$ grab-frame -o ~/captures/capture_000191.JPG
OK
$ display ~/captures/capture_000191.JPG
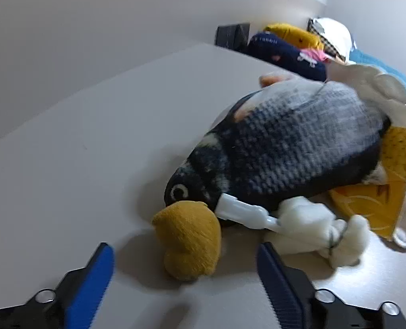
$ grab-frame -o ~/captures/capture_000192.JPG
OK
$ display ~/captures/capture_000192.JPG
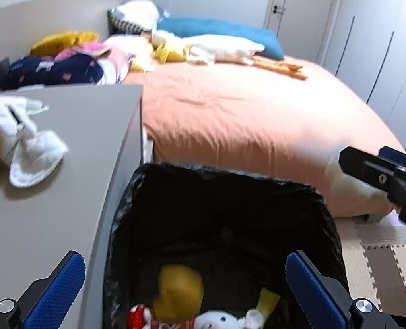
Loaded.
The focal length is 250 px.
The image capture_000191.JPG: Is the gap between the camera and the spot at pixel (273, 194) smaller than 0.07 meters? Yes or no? No
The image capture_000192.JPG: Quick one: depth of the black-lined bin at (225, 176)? About 0.390 meters
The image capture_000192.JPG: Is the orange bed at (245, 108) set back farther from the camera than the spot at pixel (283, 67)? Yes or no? No
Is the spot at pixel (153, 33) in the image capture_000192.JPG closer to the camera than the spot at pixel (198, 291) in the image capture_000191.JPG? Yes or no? No
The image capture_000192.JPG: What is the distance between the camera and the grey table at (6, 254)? About 0.165 meters
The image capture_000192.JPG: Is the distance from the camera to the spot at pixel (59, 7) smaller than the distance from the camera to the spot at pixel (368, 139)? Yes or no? Yes
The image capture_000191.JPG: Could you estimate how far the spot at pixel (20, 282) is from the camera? About 0.111 meters
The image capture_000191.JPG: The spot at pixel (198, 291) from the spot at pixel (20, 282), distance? About 0.117 meters
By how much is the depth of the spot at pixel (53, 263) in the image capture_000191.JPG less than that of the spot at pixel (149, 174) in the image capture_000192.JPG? 0.248 meters
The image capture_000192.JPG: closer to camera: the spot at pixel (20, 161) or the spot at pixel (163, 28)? The spot at pixel (20, 161)
